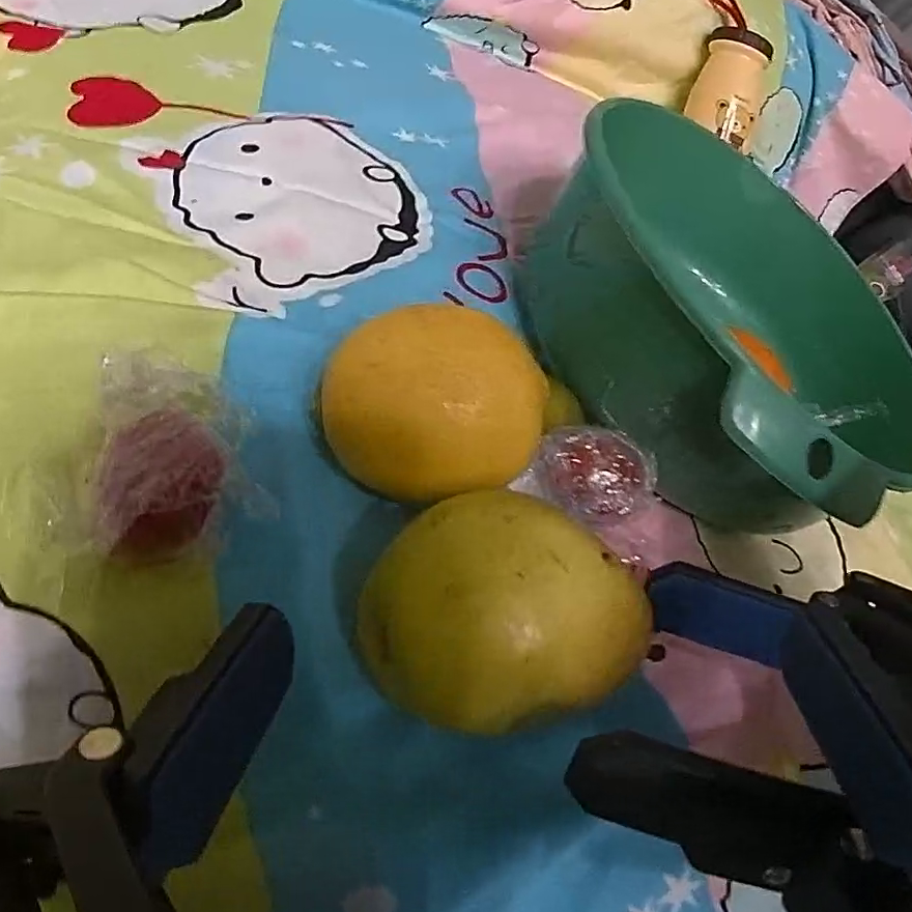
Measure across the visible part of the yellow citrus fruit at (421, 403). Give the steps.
True size ≈ 5.7 cm
Endpoints: (322, 426), (544, 375)
Apparent size = sqrt((544 - 322)^2 + (426 - 375)^2) = 228 px
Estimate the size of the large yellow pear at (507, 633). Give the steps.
True size ≈ 5.1 cm
Endpoints: (406, 528), (579, 708)
Apparent size = sqrt((579 - 406)^2 + (708 - 528)^2) = 250 px
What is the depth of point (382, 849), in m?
0.11
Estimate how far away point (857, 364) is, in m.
0.31
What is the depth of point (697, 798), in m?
0.09
